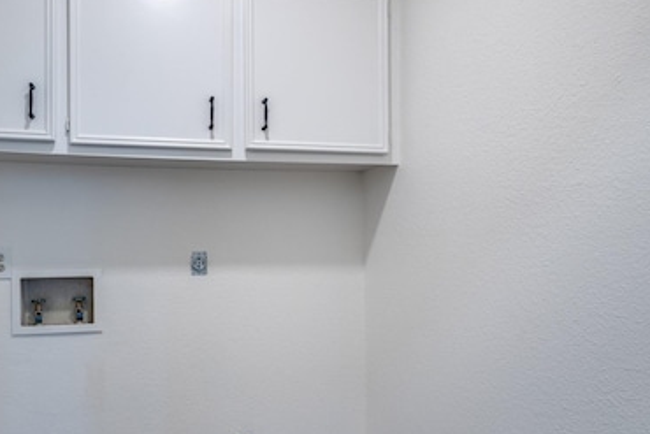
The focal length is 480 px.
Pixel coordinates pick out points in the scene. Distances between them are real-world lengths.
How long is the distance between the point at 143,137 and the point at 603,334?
145 cm

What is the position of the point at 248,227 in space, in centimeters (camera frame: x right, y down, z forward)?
(-34, 5, 204)

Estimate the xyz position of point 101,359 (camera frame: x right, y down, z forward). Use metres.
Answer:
(-0.91, 0.58, 1.77)

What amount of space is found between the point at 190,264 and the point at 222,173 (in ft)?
1.34

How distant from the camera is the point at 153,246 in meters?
1.89

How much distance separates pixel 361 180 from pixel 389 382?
34.8 inches

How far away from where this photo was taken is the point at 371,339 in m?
2.13

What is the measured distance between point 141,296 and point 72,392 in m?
0.47

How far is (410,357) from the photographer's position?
1.85 meters

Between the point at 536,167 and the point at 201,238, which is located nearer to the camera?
the point at 536,167

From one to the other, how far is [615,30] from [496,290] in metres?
0.68

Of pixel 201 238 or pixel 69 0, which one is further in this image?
pixel 201 238

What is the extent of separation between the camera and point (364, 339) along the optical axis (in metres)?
2.18

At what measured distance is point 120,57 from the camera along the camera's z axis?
5.39ft

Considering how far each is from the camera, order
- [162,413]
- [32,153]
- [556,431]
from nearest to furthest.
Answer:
1. [556,431]
2. [32,153]
3. [162,413]

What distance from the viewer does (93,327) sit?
177cm

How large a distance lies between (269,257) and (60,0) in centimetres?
122

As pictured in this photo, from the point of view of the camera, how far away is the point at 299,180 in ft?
7.02

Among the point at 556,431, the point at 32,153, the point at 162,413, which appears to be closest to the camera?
the point at 556,431

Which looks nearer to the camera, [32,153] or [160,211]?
[32,153]

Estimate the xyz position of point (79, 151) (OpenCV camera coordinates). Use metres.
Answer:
(-0.86, -0.23, 1.58)

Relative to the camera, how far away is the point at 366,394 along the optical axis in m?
2.16

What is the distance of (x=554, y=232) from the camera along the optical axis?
131 centimetres
